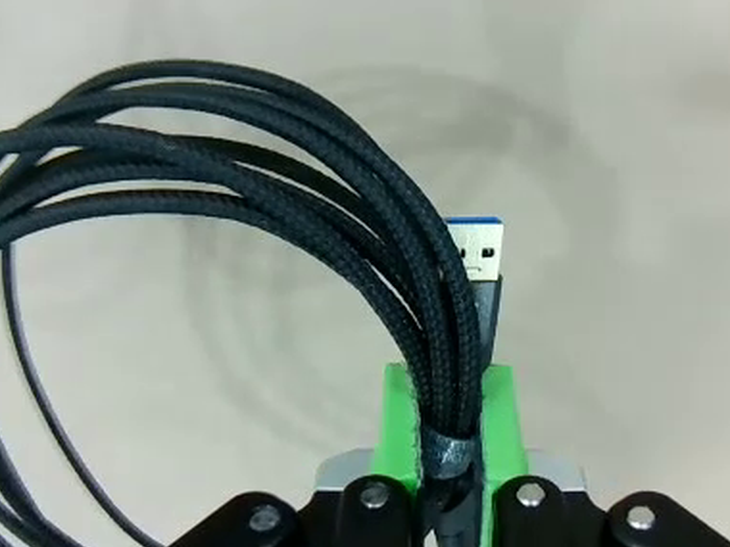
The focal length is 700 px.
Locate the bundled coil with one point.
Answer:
(170,181)

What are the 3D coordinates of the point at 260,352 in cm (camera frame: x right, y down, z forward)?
(-4.2, 3.1, 27.5)

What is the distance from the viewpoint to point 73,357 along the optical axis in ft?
0.93

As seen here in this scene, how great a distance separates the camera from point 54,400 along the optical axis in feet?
0.96

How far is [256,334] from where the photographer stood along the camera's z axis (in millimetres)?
272

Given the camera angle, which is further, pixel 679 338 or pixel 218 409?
pixel 218 409

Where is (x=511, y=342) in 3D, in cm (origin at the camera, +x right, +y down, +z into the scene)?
(5.7, 2.7, 26.6)

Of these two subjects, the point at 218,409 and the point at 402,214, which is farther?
the point at 218,409

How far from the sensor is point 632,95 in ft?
0.76

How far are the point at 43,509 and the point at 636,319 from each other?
29.5cm

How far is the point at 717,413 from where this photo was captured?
271 mm

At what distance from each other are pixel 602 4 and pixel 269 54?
11.9cm

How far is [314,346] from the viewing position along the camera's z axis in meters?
0.27

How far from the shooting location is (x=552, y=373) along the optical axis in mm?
269

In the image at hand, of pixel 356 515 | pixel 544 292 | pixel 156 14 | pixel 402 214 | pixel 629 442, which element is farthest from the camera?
pixel 629 442

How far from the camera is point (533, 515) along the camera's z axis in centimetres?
9.9

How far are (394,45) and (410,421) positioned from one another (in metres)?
0.15

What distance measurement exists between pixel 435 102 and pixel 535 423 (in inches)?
5.37
